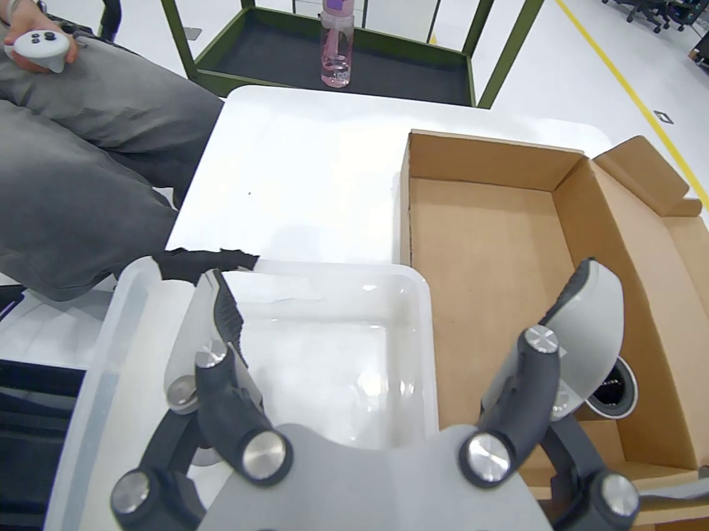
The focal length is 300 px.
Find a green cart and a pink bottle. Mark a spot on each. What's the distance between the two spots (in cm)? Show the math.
Green cart: pixel (400, 73), depth ≈ 81.2 cm
Pink bottle: pixel (339, 34), depth ≈ 65.7 cm
Offset in the image plane ≈ 14.4 cm
Depth offset = 81.2 − 65.7 = 15.5 cm
Straight-line distance = √(offset in the image plane² + depth offset²) = √(14.4² + 15.5²) = 21.2 cm
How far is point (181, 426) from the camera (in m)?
0.078
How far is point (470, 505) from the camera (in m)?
0.051
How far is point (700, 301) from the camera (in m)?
0.359
